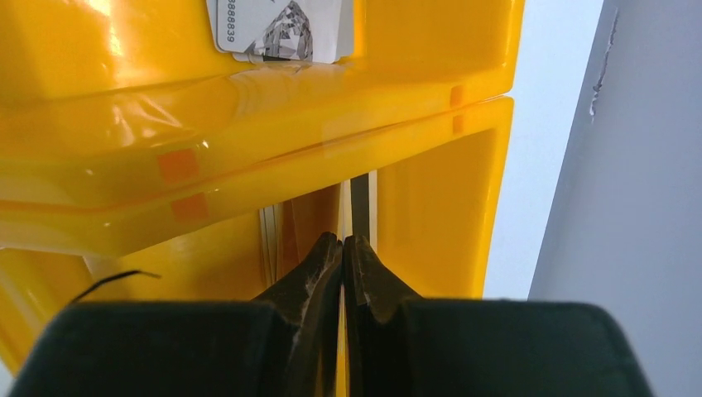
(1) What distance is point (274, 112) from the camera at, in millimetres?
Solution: 83 millimetres
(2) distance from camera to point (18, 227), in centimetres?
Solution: 7 centimetres
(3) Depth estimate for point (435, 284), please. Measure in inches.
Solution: 7 inches
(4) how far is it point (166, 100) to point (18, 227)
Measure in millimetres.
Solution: 54 millimetres
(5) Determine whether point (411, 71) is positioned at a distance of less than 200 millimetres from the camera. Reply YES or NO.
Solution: YES
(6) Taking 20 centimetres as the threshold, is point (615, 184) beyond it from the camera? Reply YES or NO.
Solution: YES
